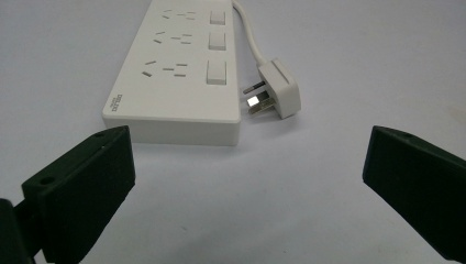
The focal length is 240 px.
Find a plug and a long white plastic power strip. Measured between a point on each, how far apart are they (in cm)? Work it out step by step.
Plug: pixel (280, 97), depth ≈ 16.3 cm
Long white plastic power strip: pixel (174, 98), depth ≈ 15.6 cm
Offset across the image ≈ 7.1 cm
Depth offset = 16.3 - 15.6 = 0.7 cm
Straight-line distance = sqrt(offset across the image^2 + depth offset^2) = sqrt(7.1^2 + 0.7^2) = 7.1 cm
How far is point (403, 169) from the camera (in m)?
0.076
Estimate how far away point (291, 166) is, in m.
0.158
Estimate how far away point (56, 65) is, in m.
0.202
